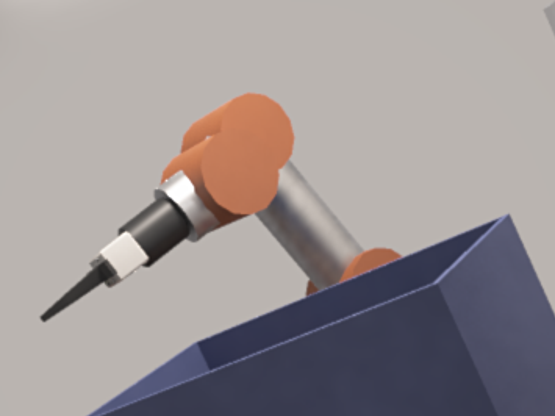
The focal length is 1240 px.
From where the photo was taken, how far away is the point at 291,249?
162.7cm

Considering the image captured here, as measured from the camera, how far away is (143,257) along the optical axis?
4.754ft

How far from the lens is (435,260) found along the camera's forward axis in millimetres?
1224

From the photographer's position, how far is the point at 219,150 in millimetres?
1478

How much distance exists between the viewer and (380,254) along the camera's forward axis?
163.1 centimetres

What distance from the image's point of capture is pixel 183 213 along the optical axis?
4.854ft
